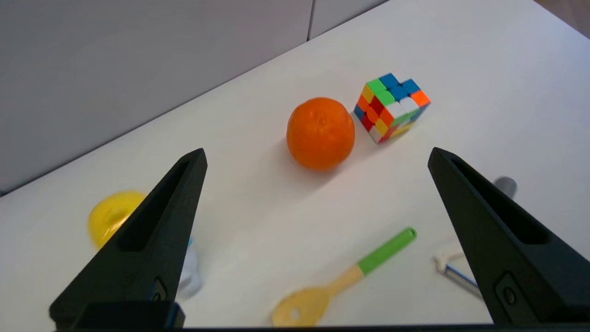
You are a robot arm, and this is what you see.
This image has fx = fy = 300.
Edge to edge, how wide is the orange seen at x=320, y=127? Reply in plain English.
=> The orange seen at x=320, y=127 is approximately 2.8 in in width.
